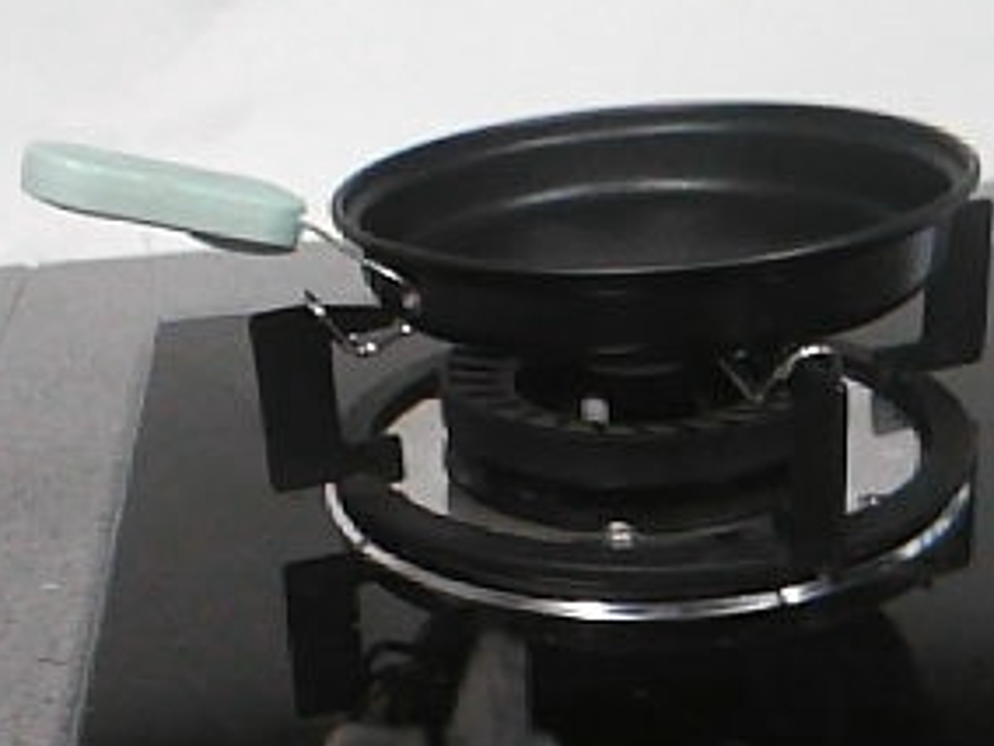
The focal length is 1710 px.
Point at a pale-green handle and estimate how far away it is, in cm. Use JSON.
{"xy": [229, 208], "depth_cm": 38.5}
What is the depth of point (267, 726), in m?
0.378
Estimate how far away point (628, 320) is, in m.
0.382
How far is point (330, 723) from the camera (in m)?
0.387
